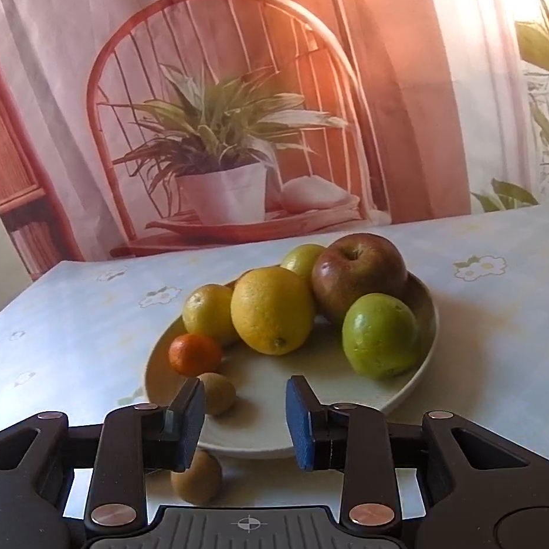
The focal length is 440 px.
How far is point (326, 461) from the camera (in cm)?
9.5
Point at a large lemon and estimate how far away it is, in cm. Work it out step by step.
Pixel: (271, 304)
Edge pixels: (273, 266), (273, 355)
Size in the image = 355 − 266 = 89 px
Actual size ≈ 5.7 cm
Distance = focal length × actual size / size in the image = 440 × 5.7 / 89 = 28.2 cm
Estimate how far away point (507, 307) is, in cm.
26.3
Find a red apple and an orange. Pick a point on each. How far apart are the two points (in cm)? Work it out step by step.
Red apple: pixel (359, 264), depth ≈ 26.1 cm
Orange: pixel (193, 354), depth ≈ 28.4 cm
Offset across the image ≈ 11.9 cm
Depth offset = 28.4 − 26.1 = 2.3 cm
Distance = √(offset across the image² + depth offset²) = √(11.9² + 2.3²) = 12.1 cm
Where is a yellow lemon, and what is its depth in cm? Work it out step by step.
Pixel: (206, 309)
Edge pixels: (204, 285), (211, 337)
Size in the image = √((211 − 204)² + (337 − 285)²) = 52 px
Actual size ≈ 3.8 cm
Distance = focal length × actual size / size in the image = 440 × 3.8 / 52 = 32.2 cm
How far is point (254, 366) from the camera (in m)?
0.296
